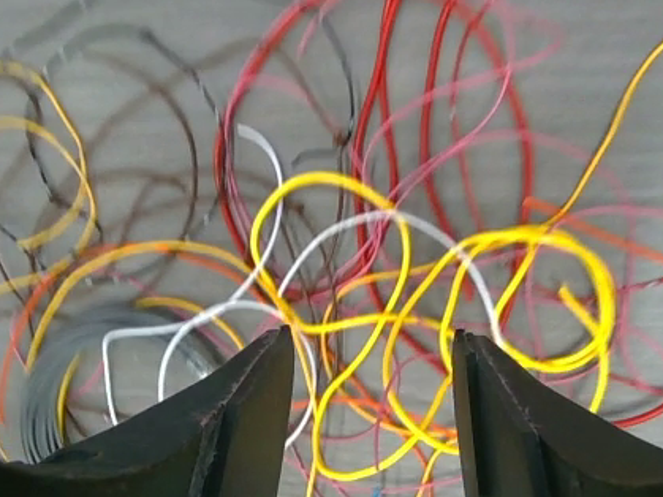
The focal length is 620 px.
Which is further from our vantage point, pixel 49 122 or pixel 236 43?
pixel 49 122

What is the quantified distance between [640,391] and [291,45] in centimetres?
21.0

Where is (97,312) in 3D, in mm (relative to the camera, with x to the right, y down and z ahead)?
(-113, 31, 310)

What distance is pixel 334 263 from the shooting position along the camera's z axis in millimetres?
276

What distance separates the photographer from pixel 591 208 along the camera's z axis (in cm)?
24.6

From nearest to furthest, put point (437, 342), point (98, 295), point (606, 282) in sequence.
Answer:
point (606, 282), point (437, 342), point (98, 295)

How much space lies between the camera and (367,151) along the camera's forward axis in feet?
0.886

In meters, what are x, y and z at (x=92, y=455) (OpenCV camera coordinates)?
(-0.027, 0.024, 0.072)

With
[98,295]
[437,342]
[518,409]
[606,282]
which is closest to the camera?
[518,409]

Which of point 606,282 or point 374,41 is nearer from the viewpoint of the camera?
point 606,282

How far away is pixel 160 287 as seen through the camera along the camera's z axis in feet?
0.995

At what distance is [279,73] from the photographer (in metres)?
0.280

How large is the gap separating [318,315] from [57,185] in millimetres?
146

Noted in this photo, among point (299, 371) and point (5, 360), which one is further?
point (5, 360)

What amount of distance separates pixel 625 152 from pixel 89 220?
247mm

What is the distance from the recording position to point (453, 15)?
256 millimetres

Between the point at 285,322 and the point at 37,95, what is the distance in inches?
6.52

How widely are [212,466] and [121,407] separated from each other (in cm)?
25.4

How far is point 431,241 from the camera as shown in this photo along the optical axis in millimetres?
265

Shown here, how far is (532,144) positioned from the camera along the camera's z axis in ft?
0.823

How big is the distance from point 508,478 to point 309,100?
214 millimetres

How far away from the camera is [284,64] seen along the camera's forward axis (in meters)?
0.279

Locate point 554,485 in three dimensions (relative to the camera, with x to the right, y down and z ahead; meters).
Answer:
(0.025, 0.027, 0.067)
